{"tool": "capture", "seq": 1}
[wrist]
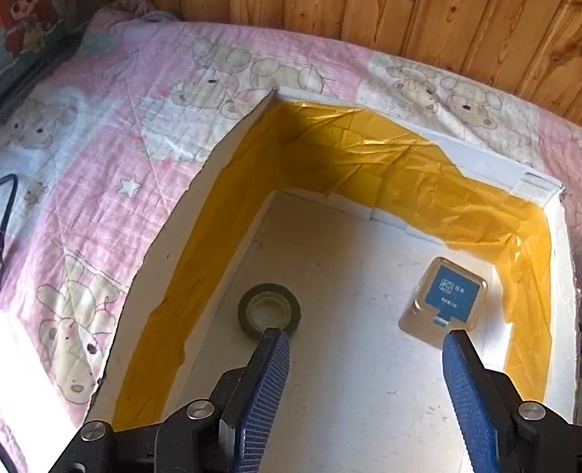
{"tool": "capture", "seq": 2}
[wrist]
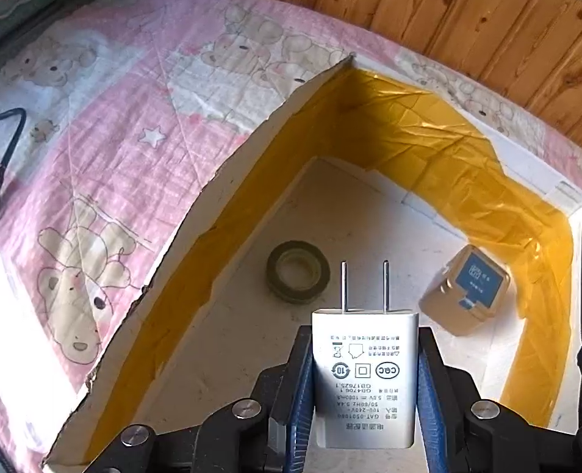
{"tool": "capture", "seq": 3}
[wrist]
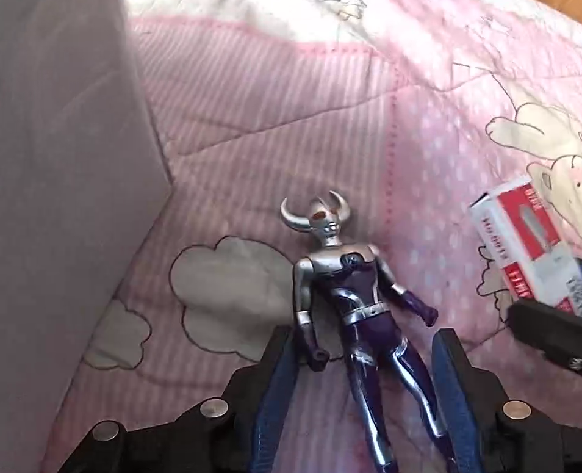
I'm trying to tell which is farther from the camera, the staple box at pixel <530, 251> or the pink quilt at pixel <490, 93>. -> The pink quilt.
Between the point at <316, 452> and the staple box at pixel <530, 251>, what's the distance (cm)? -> ~10.8 centimetres.
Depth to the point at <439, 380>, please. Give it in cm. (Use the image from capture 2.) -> ~8.4 centimetres.
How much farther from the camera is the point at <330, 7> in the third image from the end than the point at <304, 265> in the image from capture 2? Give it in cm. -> 17.3 centimetres.
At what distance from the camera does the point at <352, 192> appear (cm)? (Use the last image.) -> ~14.9 centimetres.
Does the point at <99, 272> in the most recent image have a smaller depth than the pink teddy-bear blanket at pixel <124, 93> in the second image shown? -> Yes.
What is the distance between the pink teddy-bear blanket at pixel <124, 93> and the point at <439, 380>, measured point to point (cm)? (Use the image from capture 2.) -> ~39.5 centimetres.
